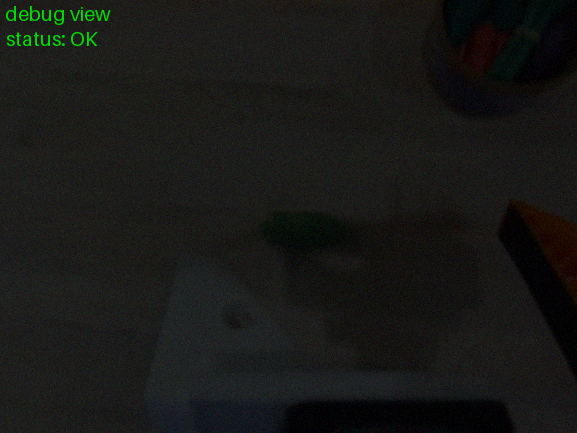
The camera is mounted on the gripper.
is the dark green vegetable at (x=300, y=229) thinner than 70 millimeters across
Yep
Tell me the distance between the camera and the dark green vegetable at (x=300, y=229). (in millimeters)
454
